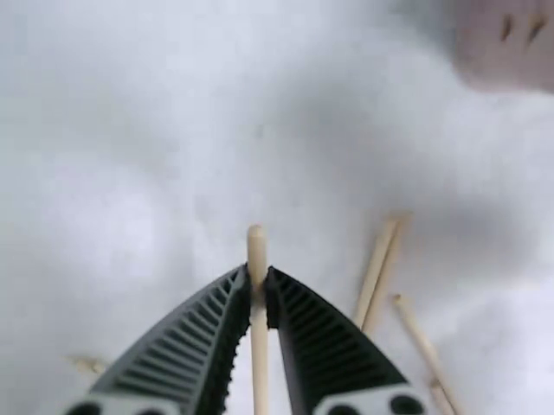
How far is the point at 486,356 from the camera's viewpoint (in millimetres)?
206

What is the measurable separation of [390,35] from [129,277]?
5.82 inches

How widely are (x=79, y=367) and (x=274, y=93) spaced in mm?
181

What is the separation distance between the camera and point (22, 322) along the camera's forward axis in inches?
7.82

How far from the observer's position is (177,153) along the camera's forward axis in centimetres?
15.2

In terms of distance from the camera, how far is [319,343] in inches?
3.73

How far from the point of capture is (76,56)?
13.8 cm

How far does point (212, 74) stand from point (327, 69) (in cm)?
4.0

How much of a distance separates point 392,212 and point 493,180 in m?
0.04

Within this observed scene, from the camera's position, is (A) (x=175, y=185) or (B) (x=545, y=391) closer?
(A) (x=175, y=185)

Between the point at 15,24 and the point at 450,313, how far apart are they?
21.6cm

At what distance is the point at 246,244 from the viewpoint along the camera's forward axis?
0.17 meters

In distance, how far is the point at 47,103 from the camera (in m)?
0.15

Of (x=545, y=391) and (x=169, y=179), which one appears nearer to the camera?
(x=169, y=179)

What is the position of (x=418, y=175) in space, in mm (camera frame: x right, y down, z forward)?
(58, -10, 152)

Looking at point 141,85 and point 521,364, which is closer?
point 141,85

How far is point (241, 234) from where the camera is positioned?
0.17m

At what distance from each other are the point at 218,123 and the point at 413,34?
73mm

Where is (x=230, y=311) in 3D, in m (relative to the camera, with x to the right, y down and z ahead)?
(-0.010, 0.030, 0.107)

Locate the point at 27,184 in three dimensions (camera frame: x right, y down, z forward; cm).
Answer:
(-9.9, -0.7, 16.2)

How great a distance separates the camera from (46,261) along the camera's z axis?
0.590 ft
